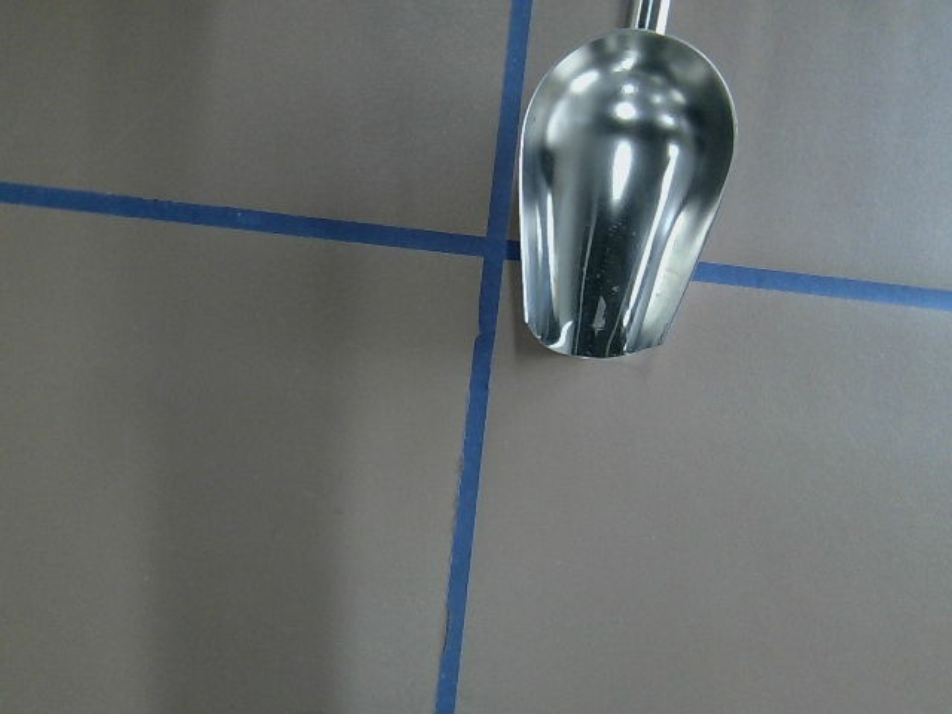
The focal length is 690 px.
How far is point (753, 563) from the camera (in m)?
0.357
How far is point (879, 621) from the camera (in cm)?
36.2
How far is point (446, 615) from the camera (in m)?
0.346
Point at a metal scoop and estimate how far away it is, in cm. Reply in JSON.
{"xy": [629, 127], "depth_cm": 31.1}
